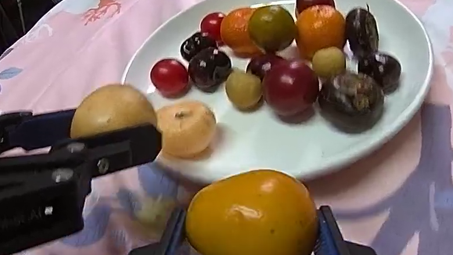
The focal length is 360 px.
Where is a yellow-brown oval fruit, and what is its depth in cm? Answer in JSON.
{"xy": [253, 222], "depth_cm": 10.0}
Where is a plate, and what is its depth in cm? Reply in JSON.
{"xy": [308, 148], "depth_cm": 23.6}
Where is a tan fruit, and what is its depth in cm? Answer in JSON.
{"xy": [114, 107], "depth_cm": 15.8}
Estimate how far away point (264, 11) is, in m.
0.27
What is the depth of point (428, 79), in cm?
21.7
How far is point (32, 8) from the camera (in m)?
1.50
